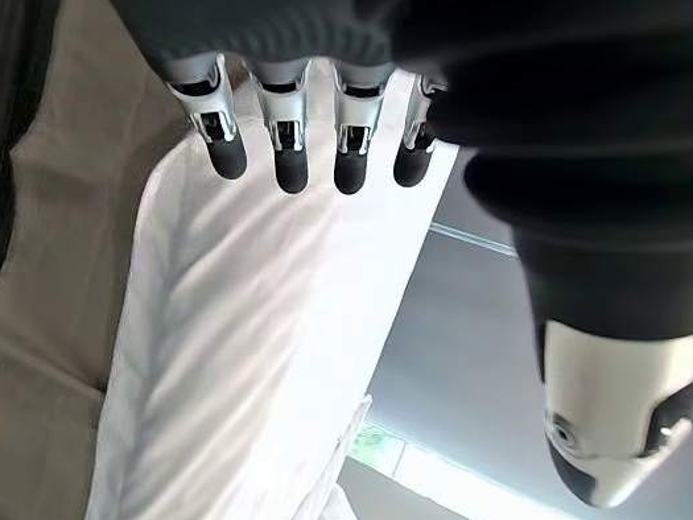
From where the picture was taken, the surface at x=190, y=321 is about 14 inches away.
Comparing the surface at x=496, y=325 with the surface at x=60, y=449, the object at greater depth is the surface at x=496, y=325.
The extra depth of the surface at x=95, y=225 over the surface at x=296, y=102 is 11 inches.
The surface at x=75, y=56 has a depth from the camera of 16 inches.
The distance separating the surface at x=296, y=102 and the surface at x=75, y=56 is roughly 15 inches.
